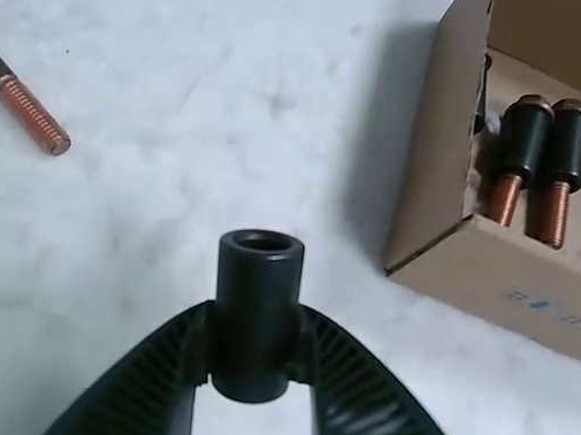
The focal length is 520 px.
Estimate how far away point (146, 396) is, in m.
0.099
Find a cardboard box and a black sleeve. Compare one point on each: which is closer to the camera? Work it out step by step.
Cardboard box: pixel (429, 155), depth ≈ 19.5 cm
Black sleeve: pixel (259, 285), depth ≈ 11.5 cm
Comparison: 11.5 < 19.5
Answer: black sleeve
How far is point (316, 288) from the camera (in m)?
0.183
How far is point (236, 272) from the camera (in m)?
0.116
